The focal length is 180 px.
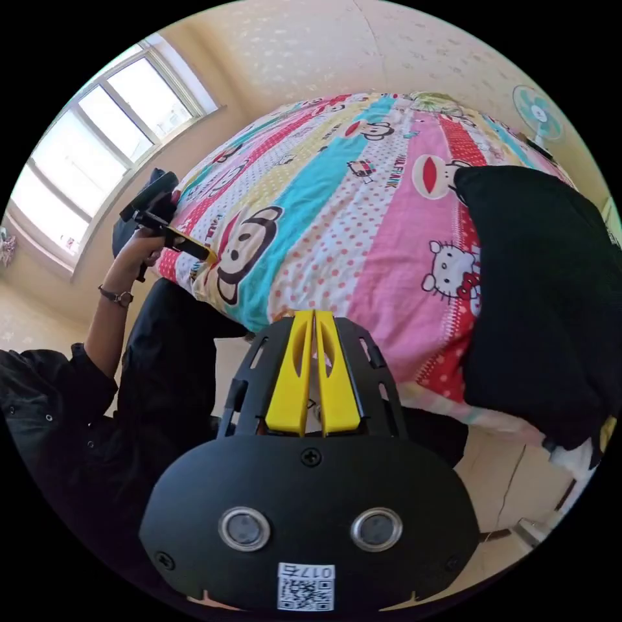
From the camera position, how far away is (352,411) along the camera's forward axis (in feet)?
0.206

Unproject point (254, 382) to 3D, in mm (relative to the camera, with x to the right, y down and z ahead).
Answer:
(-24, 27, 72)

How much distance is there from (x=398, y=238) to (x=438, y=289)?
9.0 centimetres

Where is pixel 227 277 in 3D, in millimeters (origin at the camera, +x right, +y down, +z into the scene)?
(-147, -70, 290)

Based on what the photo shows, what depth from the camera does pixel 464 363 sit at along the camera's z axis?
15.0cm

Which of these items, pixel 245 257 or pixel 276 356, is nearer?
pixel 276 356

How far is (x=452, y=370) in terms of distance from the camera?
0.507 ft

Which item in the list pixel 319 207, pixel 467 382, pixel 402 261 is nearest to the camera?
pixel 467 382

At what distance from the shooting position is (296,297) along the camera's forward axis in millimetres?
236

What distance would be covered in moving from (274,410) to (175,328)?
1.387ft

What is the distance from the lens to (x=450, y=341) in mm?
156

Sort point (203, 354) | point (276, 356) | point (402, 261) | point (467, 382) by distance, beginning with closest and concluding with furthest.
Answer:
point (276, 356), point (467, 382), point (402, 261), point (203, 354)

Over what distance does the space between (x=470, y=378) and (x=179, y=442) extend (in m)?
0.461

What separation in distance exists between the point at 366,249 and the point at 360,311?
8.7cm

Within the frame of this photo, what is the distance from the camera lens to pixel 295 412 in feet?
0.204

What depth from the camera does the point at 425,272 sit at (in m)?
0.185

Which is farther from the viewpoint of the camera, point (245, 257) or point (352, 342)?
point (245, 257)

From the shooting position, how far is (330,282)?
0.224 meters

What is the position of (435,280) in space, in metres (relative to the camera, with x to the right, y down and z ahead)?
(0.141, -0.043, 0.178)

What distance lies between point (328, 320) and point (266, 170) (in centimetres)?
52.2

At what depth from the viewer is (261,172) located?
0.405 m

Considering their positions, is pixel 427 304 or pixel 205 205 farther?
pixel 205 205

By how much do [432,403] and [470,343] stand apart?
79 mm
